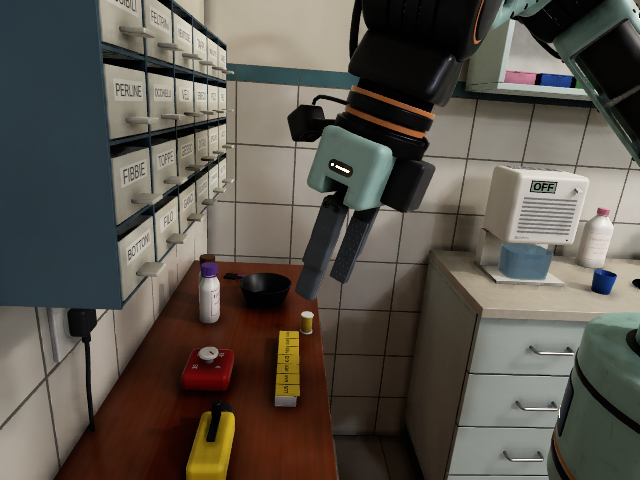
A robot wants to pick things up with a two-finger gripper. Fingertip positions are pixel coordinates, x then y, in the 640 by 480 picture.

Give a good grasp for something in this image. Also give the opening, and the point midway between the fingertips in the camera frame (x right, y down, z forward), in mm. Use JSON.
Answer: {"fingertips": [[183, 366], [234, 367]], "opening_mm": 90, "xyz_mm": [-199, 227, 758]}

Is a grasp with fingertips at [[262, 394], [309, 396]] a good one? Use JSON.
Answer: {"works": false, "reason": "off_balance"}

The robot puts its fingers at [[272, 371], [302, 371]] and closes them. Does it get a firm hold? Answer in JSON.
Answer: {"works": true}

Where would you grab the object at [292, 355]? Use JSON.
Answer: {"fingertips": [[271, 367], [303, 367]]}

